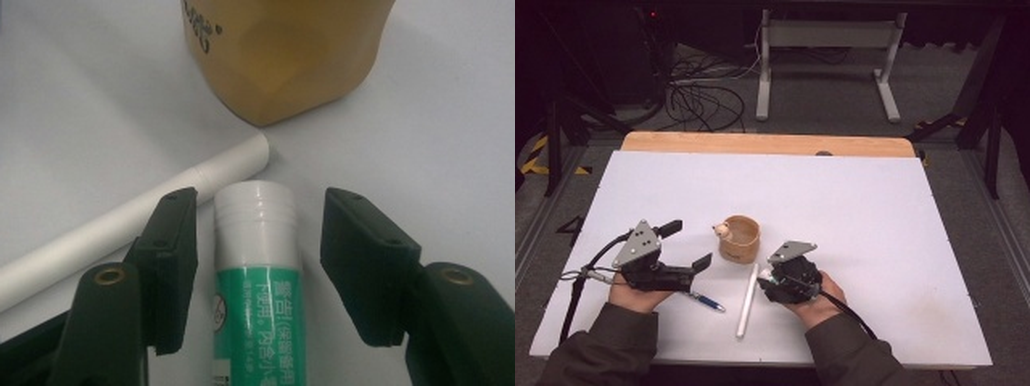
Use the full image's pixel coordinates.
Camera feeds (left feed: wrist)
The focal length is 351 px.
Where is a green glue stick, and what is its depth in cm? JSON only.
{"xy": [256, 265], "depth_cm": 9.1}
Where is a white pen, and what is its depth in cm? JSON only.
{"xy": [81, 248], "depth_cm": 10.9}
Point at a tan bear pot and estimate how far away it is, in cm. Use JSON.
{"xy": [284, 49], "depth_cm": 10.5}
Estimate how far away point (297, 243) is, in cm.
9.6
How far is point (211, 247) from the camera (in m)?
0.118
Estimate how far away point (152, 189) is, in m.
0.116
